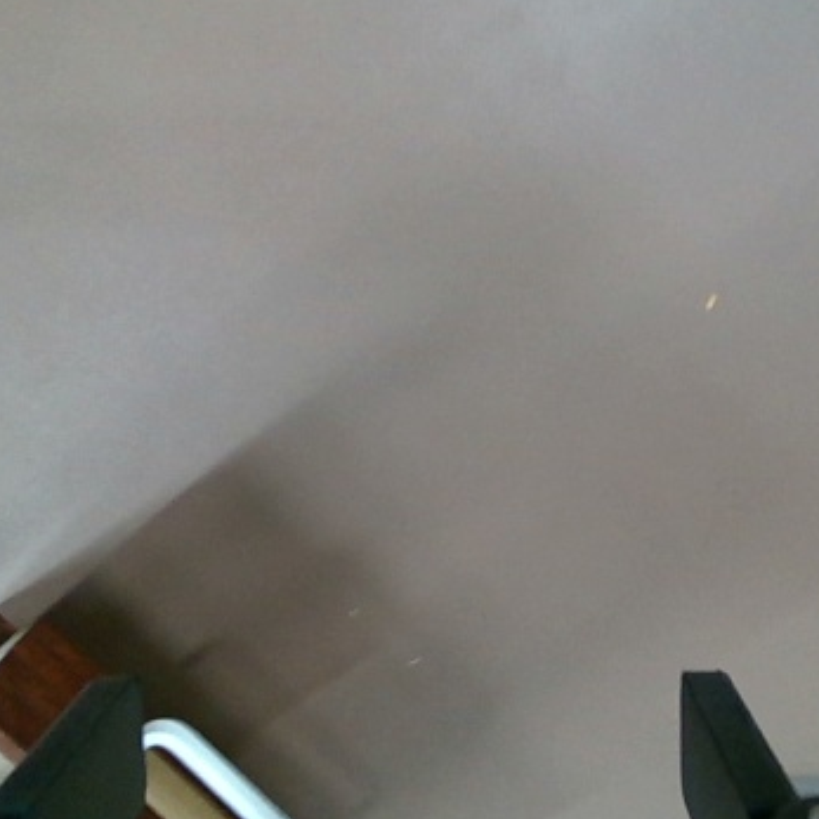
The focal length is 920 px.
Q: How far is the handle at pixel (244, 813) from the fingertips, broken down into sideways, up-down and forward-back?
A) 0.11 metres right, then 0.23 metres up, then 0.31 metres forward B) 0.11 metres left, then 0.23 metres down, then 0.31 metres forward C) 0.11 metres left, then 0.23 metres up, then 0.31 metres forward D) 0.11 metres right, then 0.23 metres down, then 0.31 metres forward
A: B
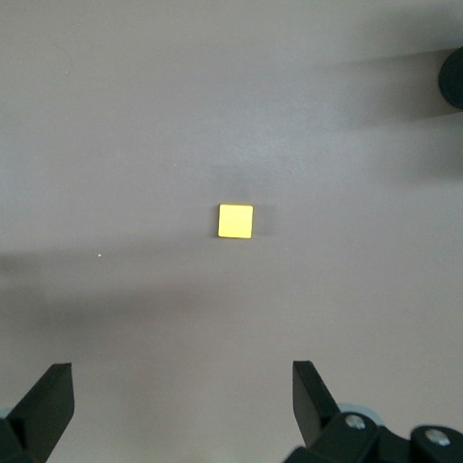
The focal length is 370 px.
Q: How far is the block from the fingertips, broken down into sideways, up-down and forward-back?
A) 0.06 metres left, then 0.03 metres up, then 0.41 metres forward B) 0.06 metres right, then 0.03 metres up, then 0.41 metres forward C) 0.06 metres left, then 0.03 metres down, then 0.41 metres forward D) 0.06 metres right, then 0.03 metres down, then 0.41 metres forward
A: B
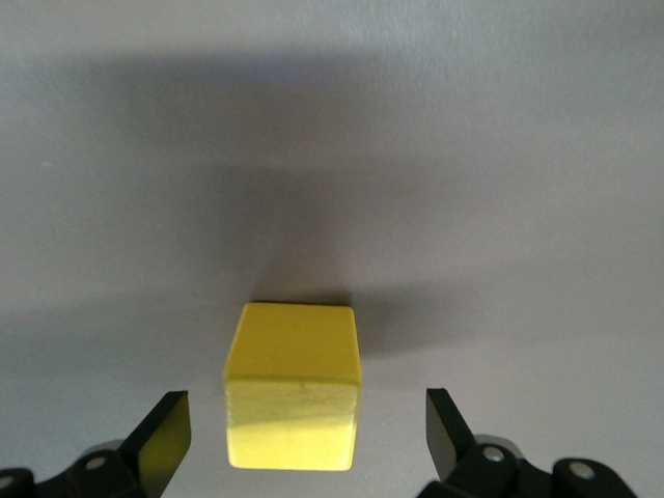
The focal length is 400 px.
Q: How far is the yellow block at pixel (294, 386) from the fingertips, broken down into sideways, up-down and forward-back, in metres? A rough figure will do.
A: 0.00 metres left, then 0.01 metres up, then 0.02 metres back
